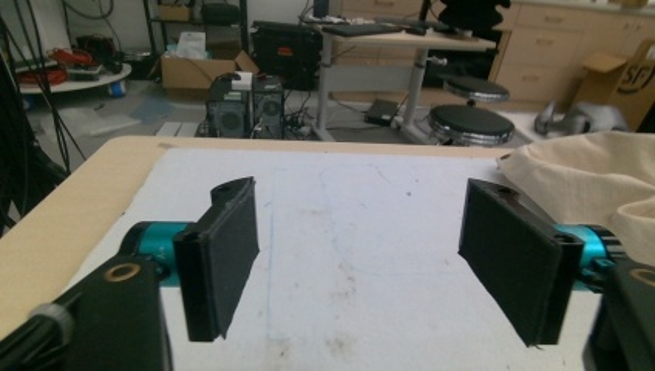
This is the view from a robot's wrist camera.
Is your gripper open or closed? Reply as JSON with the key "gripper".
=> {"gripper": "open"}
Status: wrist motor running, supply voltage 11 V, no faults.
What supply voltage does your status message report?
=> 11 V
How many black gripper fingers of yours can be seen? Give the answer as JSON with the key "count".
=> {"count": 2}
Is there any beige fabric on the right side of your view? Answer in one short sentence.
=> Yes, there is beige fabric on the right.
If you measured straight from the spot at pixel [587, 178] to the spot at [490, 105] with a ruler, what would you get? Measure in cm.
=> The distance is about 277 cm.
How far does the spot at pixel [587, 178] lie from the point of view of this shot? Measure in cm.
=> That's 32 cm.
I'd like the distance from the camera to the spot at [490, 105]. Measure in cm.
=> Roughly 277 cm.
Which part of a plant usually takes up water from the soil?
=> The roots
